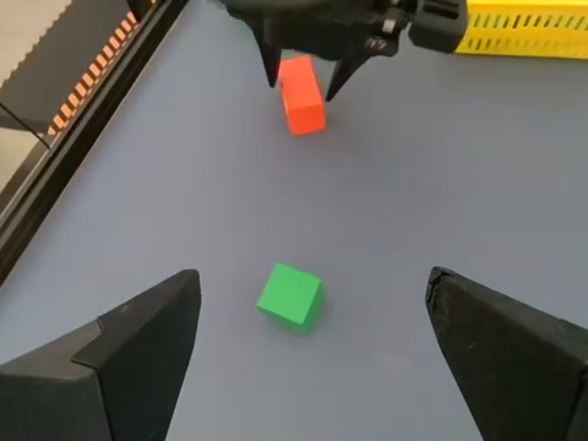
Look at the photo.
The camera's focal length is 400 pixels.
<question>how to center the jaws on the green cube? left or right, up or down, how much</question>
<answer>left by 0.1 in, down by 2.5 in</answer>
